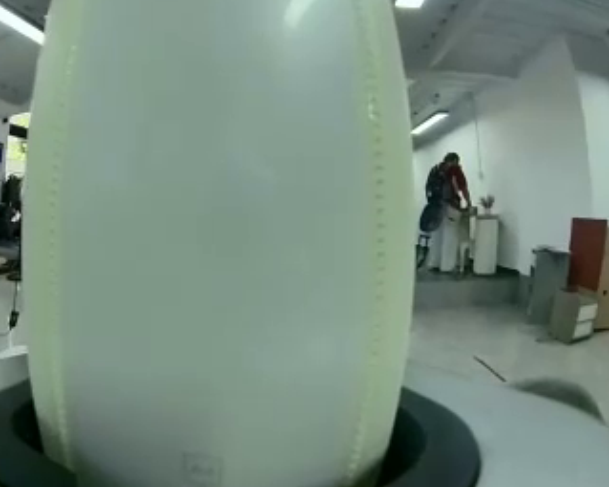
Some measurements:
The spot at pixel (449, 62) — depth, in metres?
Depth: 2.93 meters.
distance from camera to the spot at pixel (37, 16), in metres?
Somewhere near 1.41 meters.
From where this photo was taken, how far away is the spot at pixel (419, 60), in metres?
It's 2.93 meters away.
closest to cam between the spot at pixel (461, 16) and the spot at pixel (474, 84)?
Pretty sure it's the spot at pixel (461, 16).
